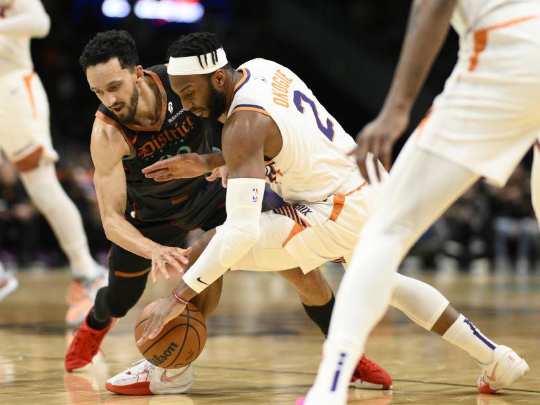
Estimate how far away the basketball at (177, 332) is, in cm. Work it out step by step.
Endpoints: (134, 334), (207, 334)
True span ≈ 31.1 cm
Span in pixels = 207 - 134 = 73 px
Focal length ≈ 1680 px
Depth = focal length * true span / span in pixels = 1680 * 31.1 / 73 = 715.7 cm
